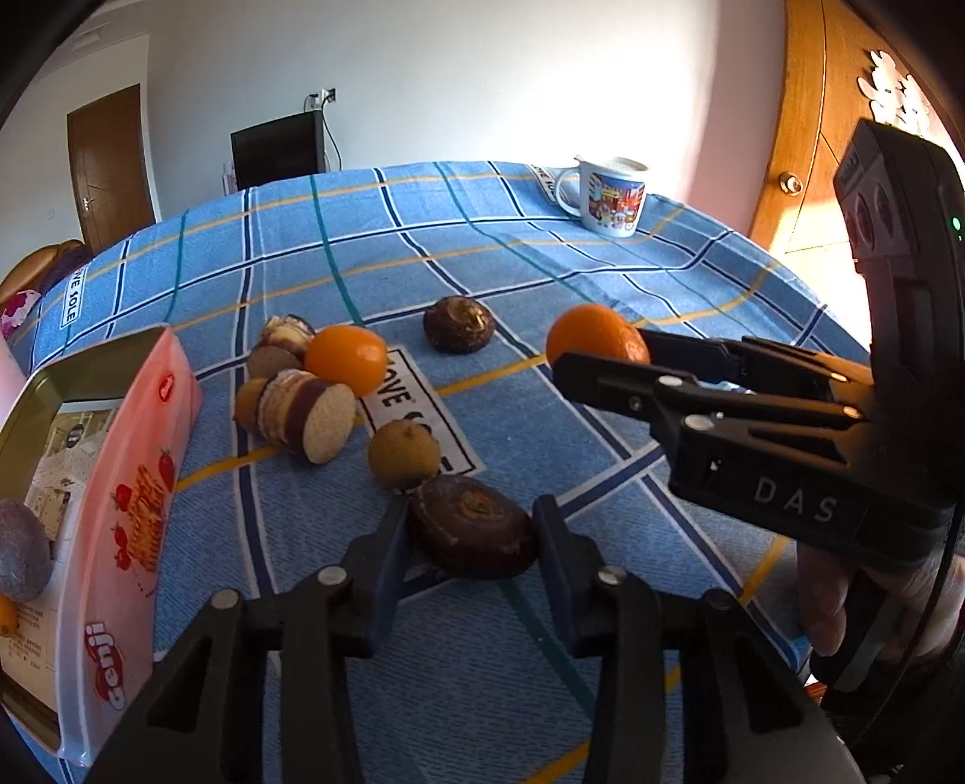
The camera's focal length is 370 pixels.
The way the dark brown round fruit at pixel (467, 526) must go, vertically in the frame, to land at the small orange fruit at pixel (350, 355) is up.
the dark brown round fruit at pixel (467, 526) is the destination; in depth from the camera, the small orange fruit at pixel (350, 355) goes closer
